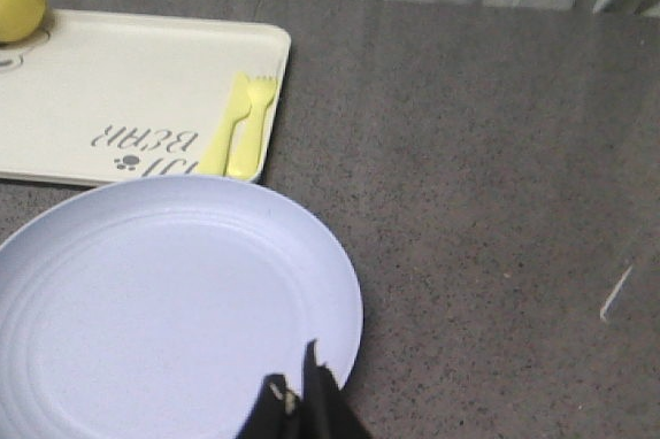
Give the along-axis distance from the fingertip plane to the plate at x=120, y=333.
20.6 centimeters

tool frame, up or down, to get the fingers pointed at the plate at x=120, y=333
down

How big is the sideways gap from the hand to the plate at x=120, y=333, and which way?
left by 10.6 centimeters

